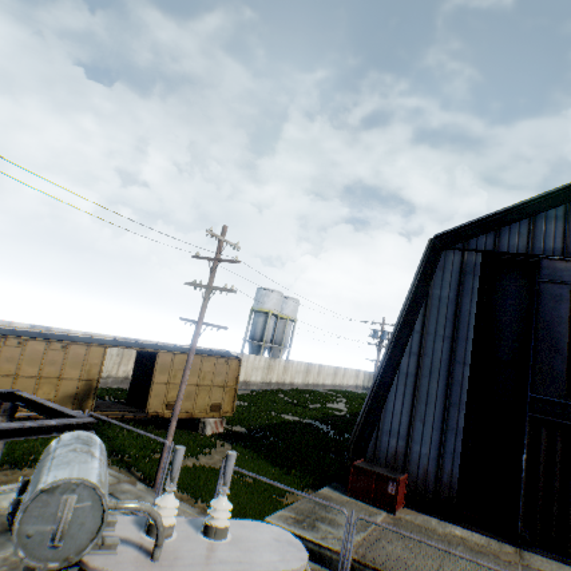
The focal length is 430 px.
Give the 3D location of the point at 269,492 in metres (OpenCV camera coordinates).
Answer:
(-0.51, 7.78, 17.47)

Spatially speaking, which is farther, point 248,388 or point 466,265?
point 248,388

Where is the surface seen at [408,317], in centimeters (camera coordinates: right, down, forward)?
(556, 134, 1903)

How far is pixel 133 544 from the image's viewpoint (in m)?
5.57

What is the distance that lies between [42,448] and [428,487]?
14.5 metres

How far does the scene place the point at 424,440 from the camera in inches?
701

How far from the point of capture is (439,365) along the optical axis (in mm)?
18064

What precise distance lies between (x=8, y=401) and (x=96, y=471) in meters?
4.87

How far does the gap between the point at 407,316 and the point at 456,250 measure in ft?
12.0

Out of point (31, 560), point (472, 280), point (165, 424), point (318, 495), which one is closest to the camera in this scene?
point (31, 560)

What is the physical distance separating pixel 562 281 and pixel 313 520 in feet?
41.5

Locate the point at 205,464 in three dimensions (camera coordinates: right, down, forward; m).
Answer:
(-3.39, 7.69, 20.06)

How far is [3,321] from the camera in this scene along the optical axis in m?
25.4

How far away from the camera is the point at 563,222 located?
55.1ft

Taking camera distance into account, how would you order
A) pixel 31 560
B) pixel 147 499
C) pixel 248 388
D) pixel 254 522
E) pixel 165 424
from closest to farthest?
pixel 31 560 < pixel 254 522 < pixel 147 499 < pixel 165 424 < pixel 248 388

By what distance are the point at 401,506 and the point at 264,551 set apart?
506 inches

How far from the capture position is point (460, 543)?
1473 centimetres

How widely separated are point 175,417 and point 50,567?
39.5 ft

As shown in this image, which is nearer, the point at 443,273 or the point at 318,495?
the point at 318,495

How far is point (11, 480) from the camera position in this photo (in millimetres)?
14669

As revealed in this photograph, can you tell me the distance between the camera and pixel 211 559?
5.57m

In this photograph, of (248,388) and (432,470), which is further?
(248,388)

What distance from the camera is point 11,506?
493cm
